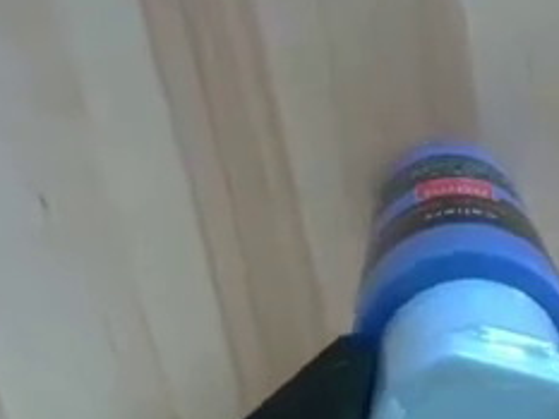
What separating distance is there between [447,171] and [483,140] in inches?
0.95

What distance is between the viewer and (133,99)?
188mm

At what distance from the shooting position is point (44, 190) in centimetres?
20.0

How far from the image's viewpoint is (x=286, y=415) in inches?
3.11

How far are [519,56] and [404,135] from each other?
0.031 metres

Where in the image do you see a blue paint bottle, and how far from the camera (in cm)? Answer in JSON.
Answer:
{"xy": [459, 247], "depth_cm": 10.8}

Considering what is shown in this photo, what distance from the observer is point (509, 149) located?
0.172m

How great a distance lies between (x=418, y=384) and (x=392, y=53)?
104 millimetres

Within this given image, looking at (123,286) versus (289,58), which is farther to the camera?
(123,286)

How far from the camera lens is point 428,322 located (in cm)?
9.4

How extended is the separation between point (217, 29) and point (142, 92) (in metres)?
0.023

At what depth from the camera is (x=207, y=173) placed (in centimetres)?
19.0

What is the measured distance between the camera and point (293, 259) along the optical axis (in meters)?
0.191

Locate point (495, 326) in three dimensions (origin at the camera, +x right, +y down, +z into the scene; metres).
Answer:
(0.026, 0.014, 0.090)

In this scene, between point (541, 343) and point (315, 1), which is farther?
point (315, 1)

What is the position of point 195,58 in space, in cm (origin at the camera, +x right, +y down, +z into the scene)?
(-1.8, -3.4, 18.2)

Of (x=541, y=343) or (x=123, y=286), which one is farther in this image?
(x=123, y=286)

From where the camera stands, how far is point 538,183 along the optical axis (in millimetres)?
173
